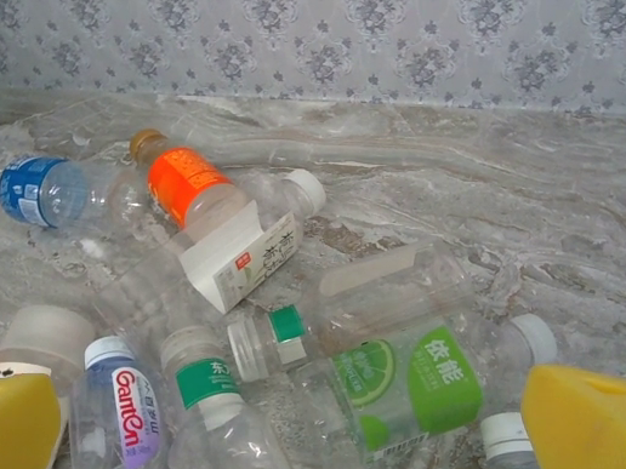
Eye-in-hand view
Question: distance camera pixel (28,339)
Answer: Approximately 30.2 cm.

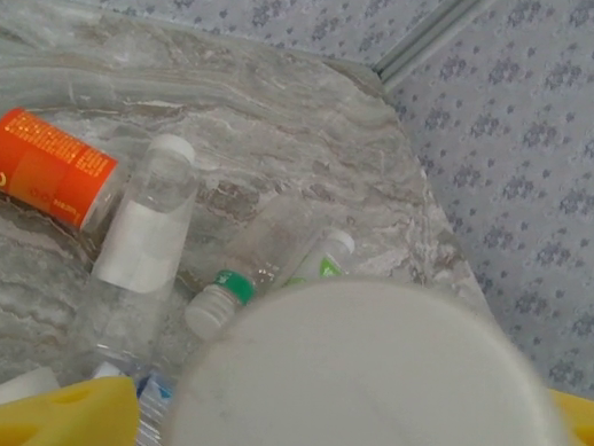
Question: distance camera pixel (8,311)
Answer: Approximately 30.2 cm.

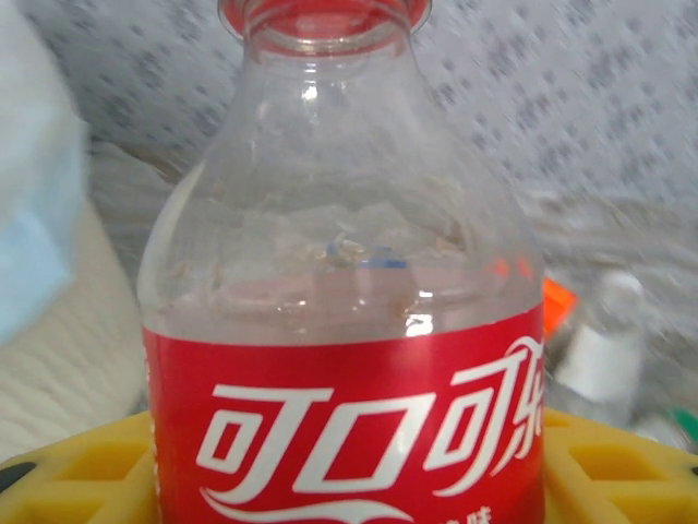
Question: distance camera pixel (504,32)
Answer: Approximately 44.6 cm.

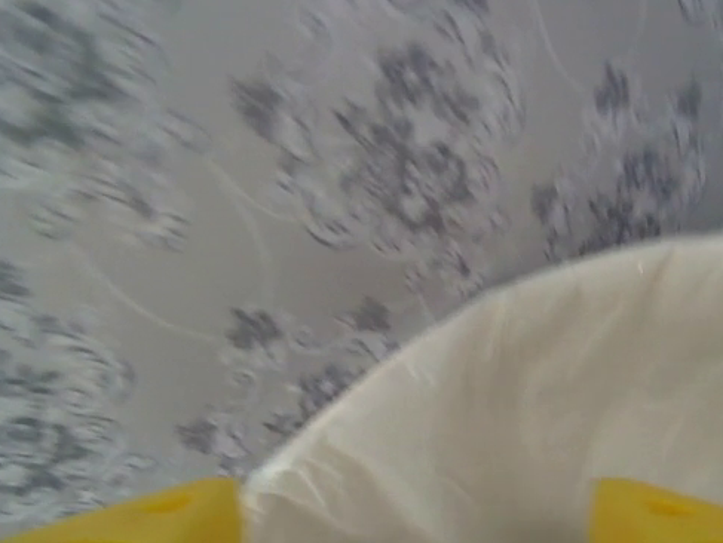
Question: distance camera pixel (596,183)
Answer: Approximately 17.1 cm.

